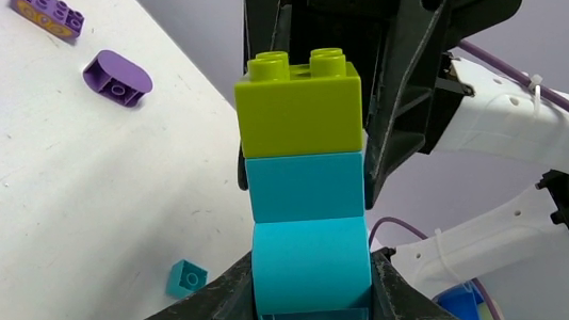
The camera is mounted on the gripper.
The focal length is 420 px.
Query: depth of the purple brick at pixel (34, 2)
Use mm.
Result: approx. 413 millimeters
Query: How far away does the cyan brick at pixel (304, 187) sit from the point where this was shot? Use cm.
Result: approx. 11.8 centimeters
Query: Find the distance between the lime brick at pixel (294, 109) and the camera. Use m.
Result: approx. 0.107 meters
